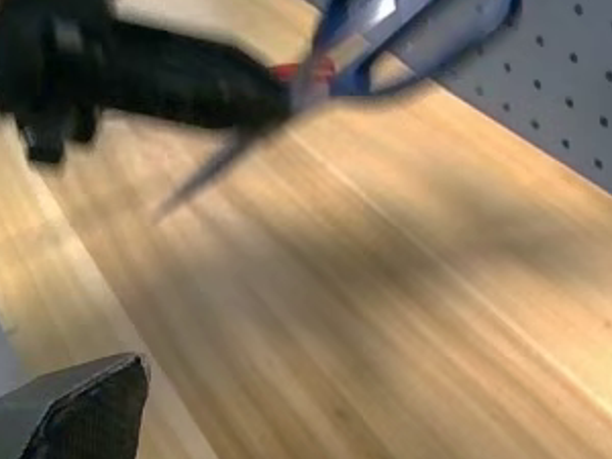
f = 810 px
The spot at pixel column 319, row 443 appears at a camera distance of 0.314 m.
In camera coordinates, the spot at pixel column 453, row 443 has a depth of 0.304 m.
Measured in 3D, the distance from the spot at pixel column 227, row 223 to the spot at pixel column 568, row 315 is 0.185 m.
